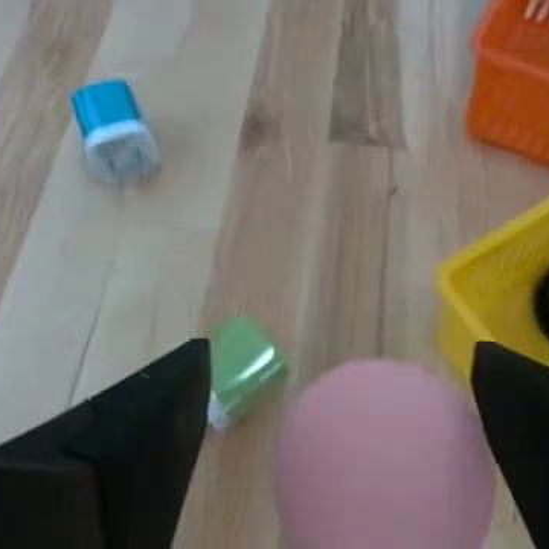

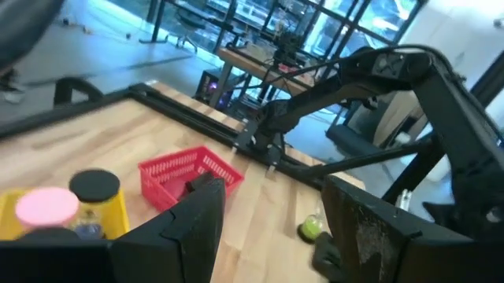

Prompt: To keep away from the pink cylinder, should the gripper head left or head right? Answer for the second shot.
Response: Right

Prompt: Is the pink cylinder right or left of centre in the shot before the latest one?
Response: Right

